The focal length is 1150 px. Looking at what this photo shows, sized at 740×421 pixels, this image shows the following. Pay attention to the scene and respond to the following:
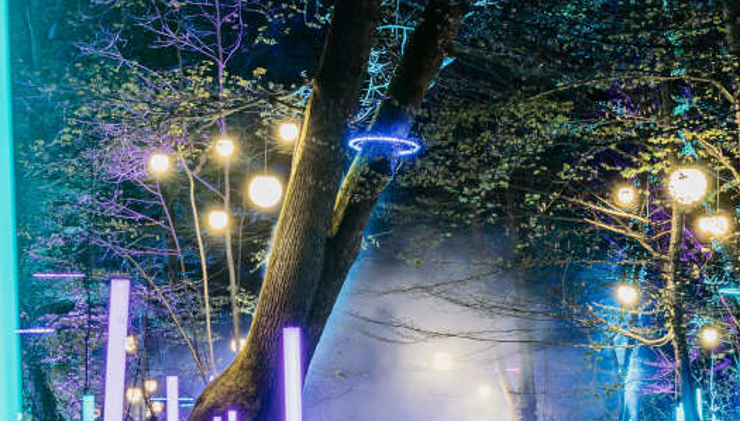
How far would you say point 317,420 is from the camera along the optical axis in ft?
204

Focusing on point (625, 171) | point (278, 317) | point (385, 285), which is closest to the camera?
point (278, 317)

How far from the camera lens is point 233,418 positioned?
11.4 m

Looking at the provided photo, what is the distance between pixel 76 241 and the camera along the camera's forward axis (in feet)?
64.0

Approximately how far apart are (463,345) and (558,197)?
3220 cm

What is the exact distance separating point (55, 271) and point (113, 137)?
5.38m

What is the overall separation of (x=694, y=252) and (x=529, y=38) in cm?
476

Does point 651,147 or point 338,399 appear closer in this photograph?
point 651,147

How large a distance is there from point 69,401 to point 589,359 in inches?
496

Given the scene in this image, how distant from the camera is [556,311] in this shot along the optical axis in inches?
718

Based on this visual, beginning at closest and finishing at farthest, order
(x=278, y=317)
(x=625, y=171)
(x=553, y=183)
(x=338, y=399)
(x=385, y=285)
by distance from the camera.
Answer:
(x=278, y=317) < (x=625, y=171) < (x=553, y=183) < (x=385, y=285) < (x=338, y=399)

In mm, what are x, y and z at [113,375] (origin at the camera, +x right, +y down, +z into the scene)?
(-1264, 820, 5728)

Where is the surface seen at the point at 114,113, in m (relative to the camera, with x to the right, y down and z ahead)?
(-2.99, -1.13, 13.87)

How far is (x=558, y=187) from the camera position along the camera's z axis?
19.2m

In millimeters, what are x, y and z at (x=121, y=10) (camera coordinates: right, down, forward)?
(-3566, -2874, 17164)

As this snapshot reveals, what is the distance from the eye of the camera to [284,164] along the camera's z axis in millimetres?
23104

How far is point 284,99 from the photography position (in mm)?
14606

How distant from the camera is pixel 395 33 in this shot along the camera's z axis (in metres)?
16.5

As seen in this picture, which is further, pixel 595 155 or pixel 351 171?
pixel 595 155

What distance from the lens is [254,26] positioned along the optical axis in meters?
19.2

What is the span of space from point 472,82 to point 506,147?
212cm

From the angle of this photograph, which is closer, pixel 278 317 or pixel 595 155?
pixel 278 317

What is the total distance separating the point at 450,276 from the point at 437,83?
18.7 metres
